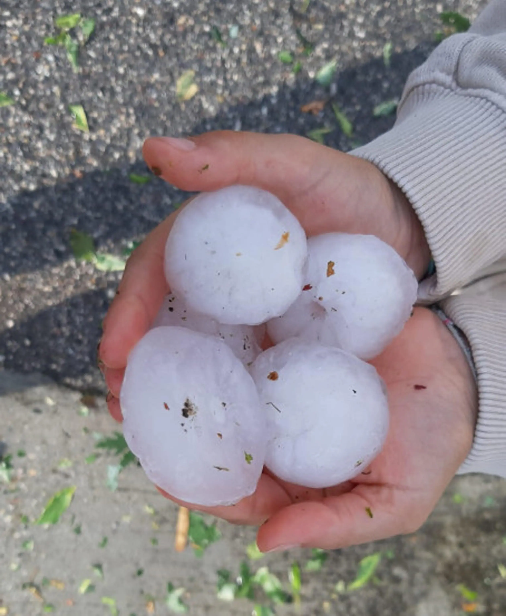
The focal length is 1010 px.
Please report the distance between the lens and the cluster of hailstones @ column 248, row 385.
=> Approximately 31.8 cm.
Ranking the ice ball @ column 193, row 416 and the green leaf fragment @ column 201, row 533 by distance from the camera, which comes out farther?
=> It's the green leaf fragment.
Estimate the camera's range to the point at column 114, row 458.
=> Depth: 46.8 cm.
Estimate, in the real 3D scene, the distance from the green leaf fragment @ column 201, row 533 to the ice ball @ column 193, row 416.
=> 17.1 cm
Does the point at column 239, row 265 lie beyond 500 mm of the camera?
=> No.
